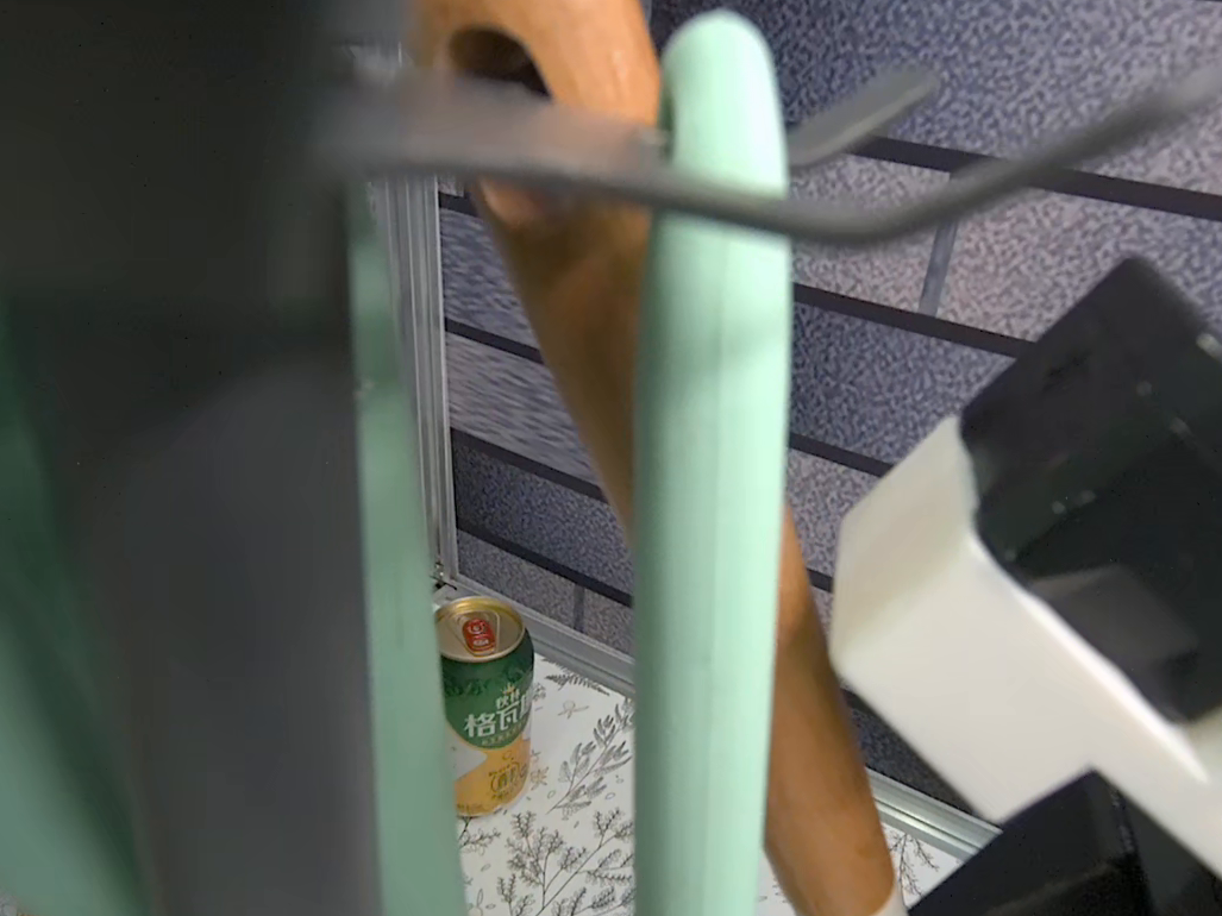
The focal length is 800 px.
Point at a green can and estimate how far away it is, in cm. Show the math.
Pixel: (486, 637)
Edges: (481, 597), (499, 807)
Size in the image = √((499 - 481)² + (807 - 597)²) = 211 px
True size ≈ 11.8 cm
Distance = focal length × true size / size in the image = 800 × 11.8 / 211 = 44.7 cm
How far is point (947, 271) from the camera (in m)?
0.455
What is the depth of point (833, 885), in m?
0.113
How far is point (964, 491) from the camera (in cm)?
8.3
